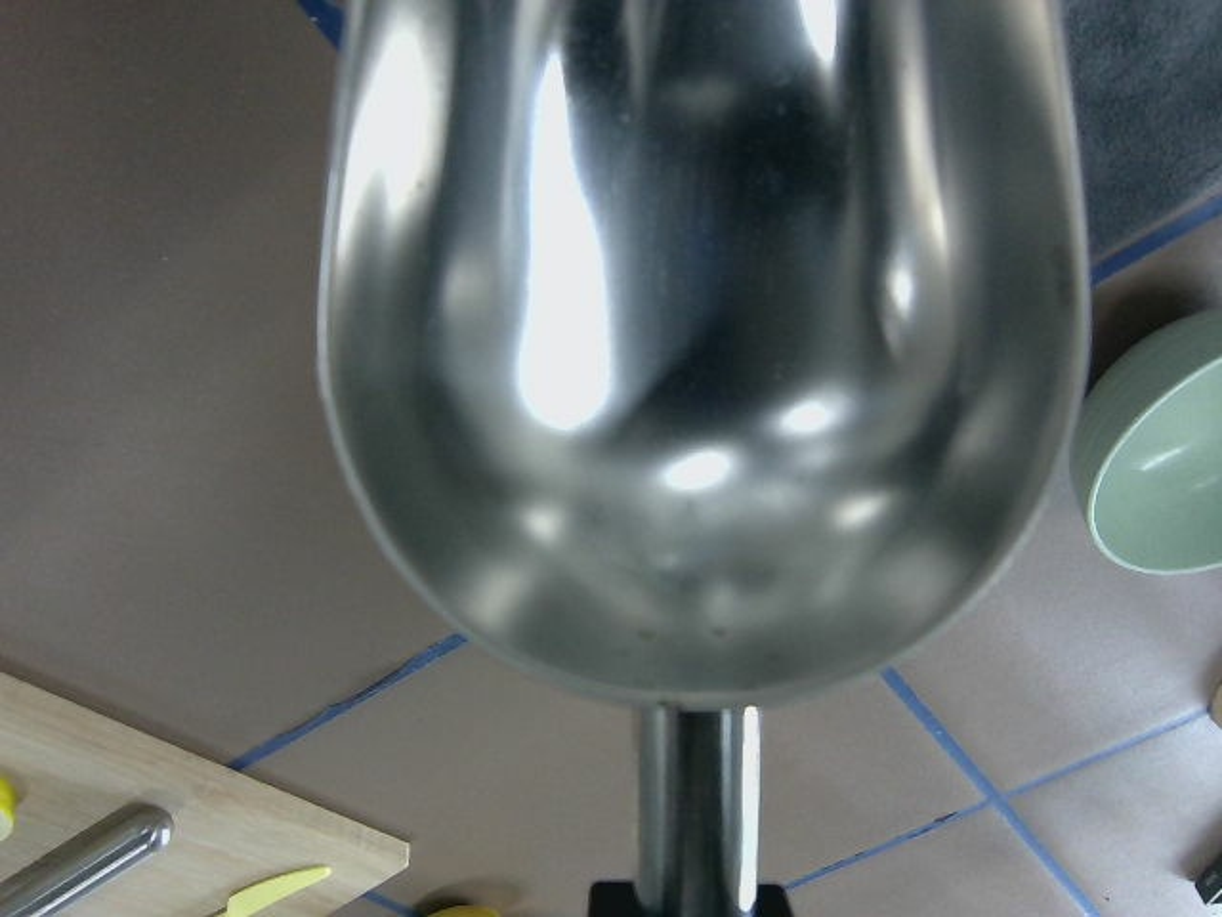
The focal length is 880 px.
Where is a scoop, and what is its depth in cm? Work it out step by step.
Pixel: (699, 342)
Edge pixels: (340, 458), (1056, 458)
Apparent span = 1056 - 340 = 716 px
True span ≈ 9.9 cm
Depth = focal length × true span / apparent span = 880 × 9.9 / 716 = 12.2 cm
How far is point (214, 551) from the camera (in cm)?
40.9
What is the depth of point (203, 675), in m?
0.46
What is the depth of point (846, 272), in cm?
11.8
